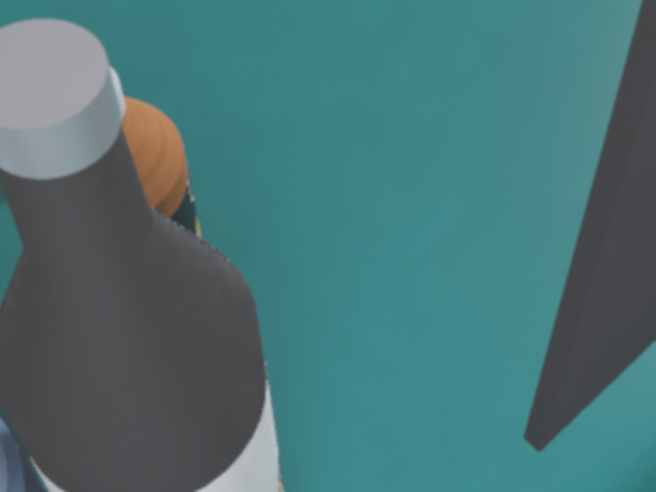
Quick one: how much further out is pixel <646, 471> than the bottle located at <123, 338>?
21.0cm
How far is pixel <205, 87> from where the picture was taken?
63.9cm
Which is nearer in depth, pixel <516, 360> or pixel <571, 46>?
Pixel <516, 360>
